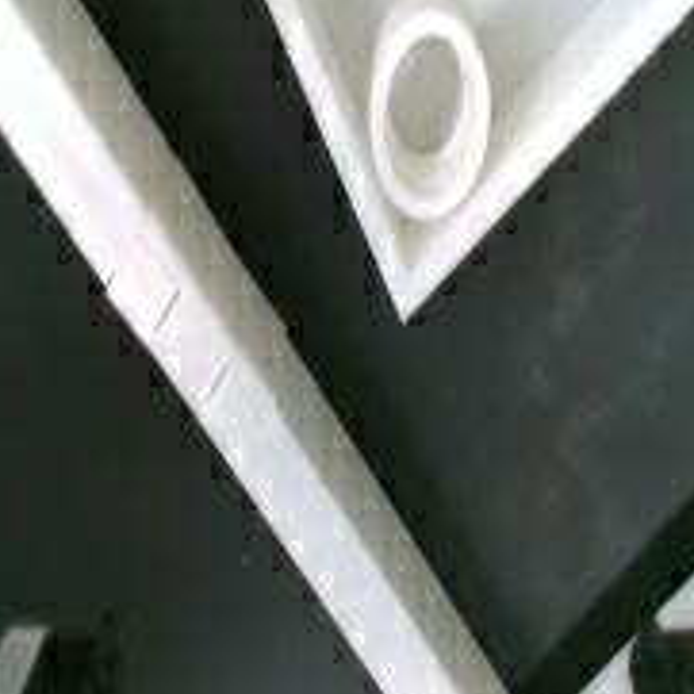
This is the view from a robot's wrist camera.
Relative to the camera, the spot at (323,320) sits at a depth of 8.4 in.
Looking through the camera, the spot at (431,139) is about 7.4 in away.
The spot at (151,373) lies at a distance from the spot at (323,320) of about 2.5 in.
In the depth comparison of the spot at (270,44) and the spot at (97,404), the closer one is the spot at (270,44).
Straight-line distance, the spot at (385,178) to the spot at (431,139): 1.1 in.
